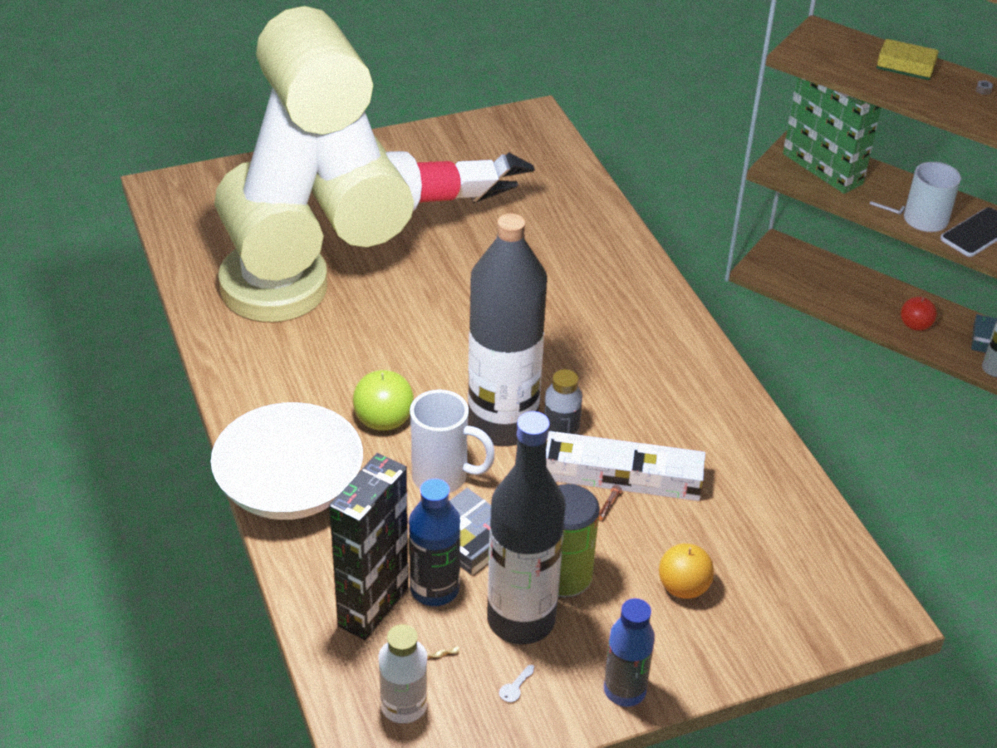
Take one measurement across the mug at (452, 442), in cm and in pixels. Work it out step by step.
Physical size ≈ 11.8 cm
Endpoints: (451, 392), (453, 491)
Size in the image = sqrt((453 - 451)^2 + (491 - 392)^2) = 99 px
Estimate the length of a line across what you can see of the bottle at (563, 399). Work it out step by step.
Physical size ≈ 8.0 cm
Endpoints: (563, 370), (563, 433)
Size in the image = 433 - 370 = 63 px
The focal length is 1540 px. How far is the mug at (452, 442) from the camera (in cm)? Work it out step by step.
Distance = focal length * physical size / size in the image = 1540 * 11.8 / 99 = 183.6 cm
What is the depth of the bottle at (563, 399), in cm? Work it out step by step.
Distance = focal length * physical size / size in the image = 1540 * 8.0 / 63 = 195.6 cm
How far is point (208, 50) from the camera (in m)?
3.877
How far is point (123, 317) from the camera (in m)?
3.129
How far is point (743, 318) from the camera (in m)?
3.182
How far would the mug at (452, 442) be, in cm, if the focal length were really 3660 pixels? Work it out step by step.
Distance = focal length * physical size / size in the image = 3660 * 11.8 / 99 = 436.2 cm
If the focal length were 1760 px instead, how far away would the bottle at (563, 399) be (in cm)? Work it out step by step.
Distance = focal length * physical size / size in the image = 1760 * 8.0 / 63 = 223.5 cm
